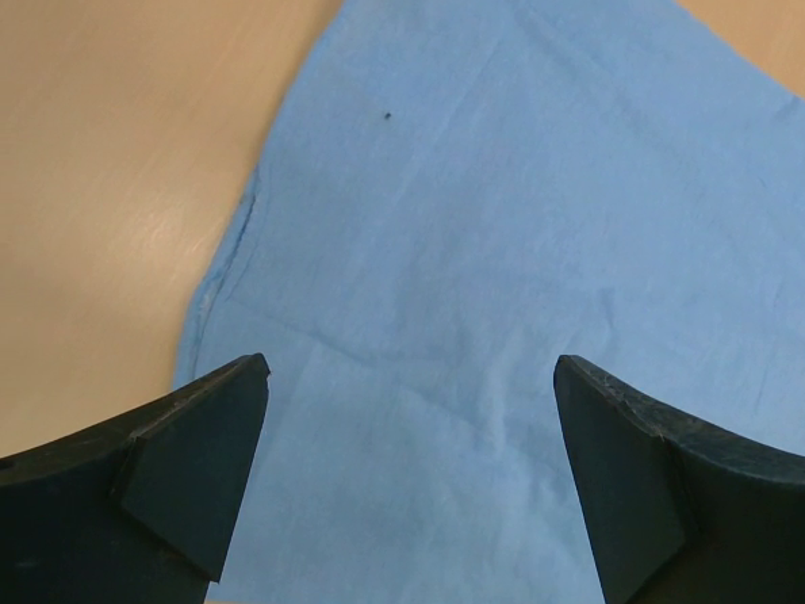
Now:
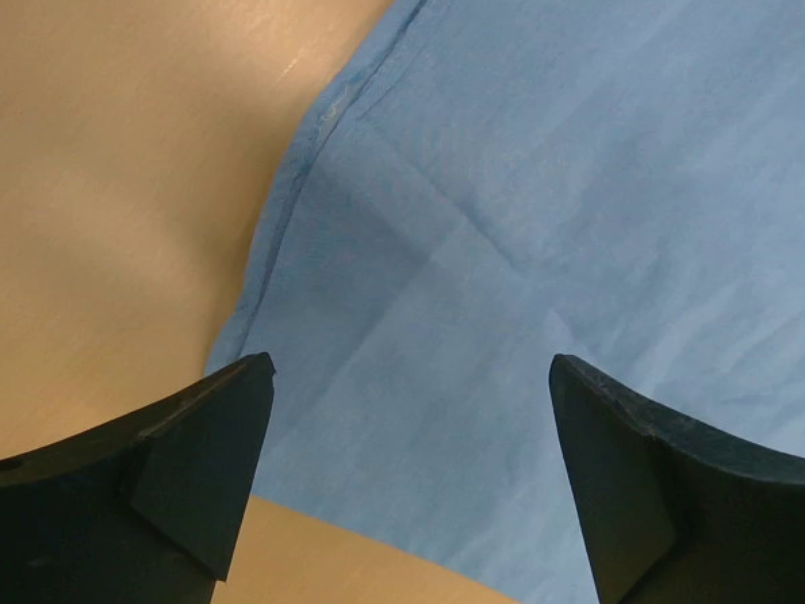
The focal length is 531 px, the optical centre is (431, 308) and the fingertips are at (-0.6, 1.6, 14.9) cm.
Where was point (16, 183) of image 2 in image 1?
out of view
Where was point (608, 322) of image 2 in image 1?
[444, 382]
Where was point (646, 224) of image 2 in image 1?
[442, 308]
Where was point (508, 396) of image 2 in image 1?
[393, 459]
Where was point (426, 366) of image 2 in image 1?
[324, 454]
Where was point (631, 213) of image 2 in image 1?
[430, 304]
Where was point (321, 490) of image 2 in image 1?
[270, 579]
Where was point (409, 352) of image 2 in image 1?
[308, 448]
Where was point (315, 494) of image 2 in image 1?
[267, 584]
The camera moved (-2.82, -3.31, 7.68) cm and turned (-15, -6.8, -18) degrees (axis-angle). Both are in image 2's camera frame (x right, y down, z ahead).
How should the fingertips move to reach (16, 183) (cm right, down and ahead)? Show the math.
In image 1: out of view, so can't triangulate
Depth: about 14.8 cm
Right of the camera = (x - centre x) * depth / focal length = (16 - 431) * 14.8 / 531 = -11.6 cm
Down from the camera = (y - centre y) * depth / focal length = (183 - 308) * 14.8 / 531 = -3.5 cm
From the fingertips = (right, down, depth) - fingertips = (-11.6, -3.5, 14.8) - (-0.6, 1.6, 14.9) = (-11.0, -5.1, -0.1) cm
Between the fingers? no
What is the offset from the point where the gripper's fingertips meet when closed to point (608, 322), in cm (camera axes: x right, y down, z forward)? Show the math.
In image 1: (444, 382)
Lens distortion: small
Without the rotation = (444, 382) rotated by (15, 6.8, 18) degrees = (505, 255)
Disparity in x = 505 - 608 = -103 px
Pixels from centre = 505 - 431 = 74 px
Depth = (focal length * move right - pixels from centre * move ahead) / disparity = (531 * (-2.82) - 74 * 7.68) / (-103) = (-1497.42 - 568.32) / (-103) = -2065.74 / (-103) = 20.1 cm
Right of the camera = (x - centre x) * depth / focal length = (608 - 431) * 20.1 / 531 = 6.7 cm
Down from the camera = (y - centre y) * depth / focal length = (322 - 308) * 20.1 / 531 = 0.5 cm
From the fingertips = (right, down, depth) - fingertips = (6.7, 0.5, 20.1) - (-0.6, 1.6, 14.9) = (7.3, -1.1, 5.2) cm
Between the fingers? no
